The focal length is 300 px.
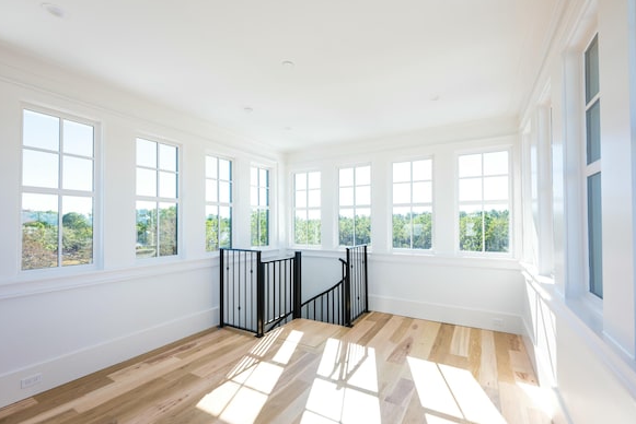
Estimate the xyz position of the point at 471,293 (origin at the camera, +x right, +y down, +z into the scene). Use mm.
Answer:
(2041, 1089, 3907)

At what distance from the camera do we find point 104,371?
2.82 metres

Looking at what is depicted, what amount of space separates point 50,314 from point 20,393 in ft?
2.00

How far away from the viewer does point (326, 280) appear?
5.08 meters

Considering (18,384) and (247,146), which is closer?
(18,384)

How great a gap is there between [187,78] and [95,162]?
127 centimetres

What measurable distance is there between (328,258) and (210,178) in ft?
7.50

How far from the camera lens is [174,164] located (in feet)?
12.5

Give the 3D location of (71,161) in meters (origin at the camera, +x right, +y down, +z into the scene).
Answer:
(-2.32, -0.48, 2.87)

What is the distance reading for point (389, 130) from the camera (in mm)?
4323

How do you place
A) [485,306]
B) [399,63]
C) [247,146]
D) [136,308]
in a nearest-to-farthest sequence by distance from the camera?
[399,63]
[136,308]
[485,306]
[247,146]

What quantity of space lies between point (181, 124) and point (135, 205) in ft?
3.83

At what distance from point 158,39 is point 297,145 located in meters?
3.03

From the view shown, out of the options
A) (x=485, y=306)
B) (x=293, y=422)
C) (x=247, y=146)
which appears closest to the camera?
(x=293, y=422)

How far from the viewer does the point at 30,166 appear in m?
2.61

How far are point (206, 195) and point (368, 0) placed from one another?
3.10 metres

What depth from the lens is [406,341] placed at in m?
3.42

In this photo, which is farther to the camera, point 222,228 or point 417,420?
point 222,228

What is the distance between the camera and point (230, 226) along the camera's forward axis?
4.48 m

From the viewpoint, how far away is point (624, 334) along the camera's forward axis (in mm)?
1077

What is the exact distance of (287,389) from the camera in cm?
244

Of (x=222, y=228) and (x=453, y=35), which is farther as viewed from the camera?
(x=222, y=228)

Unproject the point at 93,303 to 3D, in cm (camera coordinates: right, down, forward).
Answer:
(-214, 88, 286)
